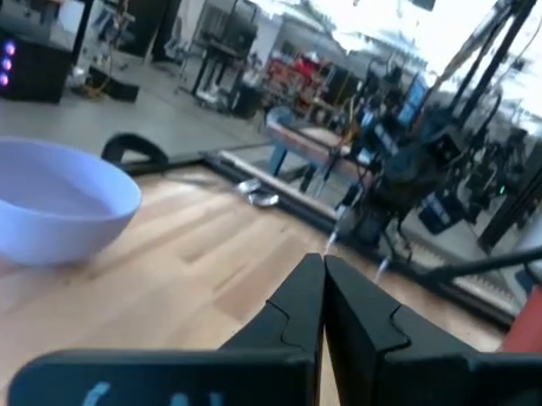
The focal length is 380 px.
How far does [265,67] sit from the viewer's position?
4.92 meters

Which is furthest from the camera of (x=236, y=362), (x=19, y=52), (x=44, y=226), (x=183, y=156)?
(x=19, y=52)

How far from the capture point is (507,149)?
3488 millimetres

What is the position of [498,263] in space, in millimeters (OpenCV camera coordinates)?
(415, 111, 667)

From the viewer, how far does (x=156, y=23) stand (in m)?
4.87

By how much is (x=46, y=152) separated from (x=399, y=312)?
0.42 meters

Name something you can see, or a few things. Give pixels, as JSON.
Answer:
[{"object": "bowl", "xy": [44, 211]}]

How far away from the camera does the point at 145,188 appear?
60.4 cm

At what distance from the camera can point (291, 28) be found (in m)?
4.75

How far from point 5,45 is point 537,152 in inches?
188.14

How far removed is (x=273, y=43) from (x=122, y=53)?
1.85m

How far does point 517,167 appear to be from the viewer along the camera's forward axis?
3528 mm

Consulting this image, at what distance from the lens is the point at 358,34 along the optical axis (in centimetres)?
445.8

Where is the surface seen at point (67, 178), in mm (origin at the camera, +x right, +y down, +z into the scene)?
(-216, -26, 420)

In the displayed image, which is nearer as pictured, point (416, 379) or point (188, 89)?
point (416, 379)

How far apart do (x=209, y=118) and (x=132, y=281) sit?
195.74 inches

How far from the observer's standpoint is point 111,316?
13.27 inches

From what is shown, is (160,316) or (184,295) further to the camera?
(184,295)
